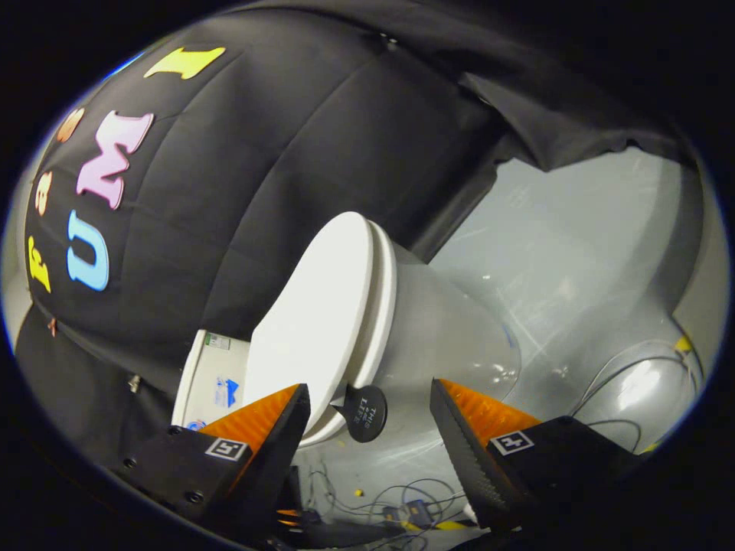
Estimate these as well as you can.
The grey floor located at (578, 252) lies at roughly 41 cm from the camera.
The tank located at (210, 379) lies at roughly 42 cm from the camera.
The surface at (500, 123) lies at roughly 62 cm from the camera.
